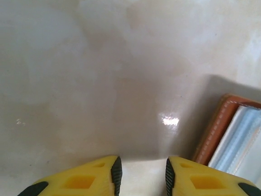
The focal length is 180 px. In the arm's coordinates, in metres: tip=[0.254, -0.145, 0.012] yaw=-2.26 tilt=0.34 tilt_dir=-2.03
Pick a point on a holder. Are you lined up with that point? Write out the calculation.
Holder: pixel (244, 139)
Going straight down, the gripper lands at: (141, 161)
Error right in the picture ≈ 0.055 m
Error up in the picture ≈ 0.010 m
Picture right, in the arm's axes = (cos(yaw), sin(yaw)) = (cos(-2.26), sin(-2.26)) = (-0.636, -0.772)
Picture up, in the arm's axes = (-sin(yaw), cos(yaw)) = (0.772, -0.636)
Move = error right * picture right + error up * picture up = 0.055 * (-0.636, -0.772) + 0.010 * (0.772, -0.636) = (-0.027, -0.049) m
Target = tip + move = (0.254, -0.145) + (-0.027, -0.049) = (0.227, -0.194) m
Distance to move = sqrt((-0.027)^2 + (-0.049)^2) = 0.056 m
Lined up (within 0.02 m)? 0.056 >= 0.02, so no
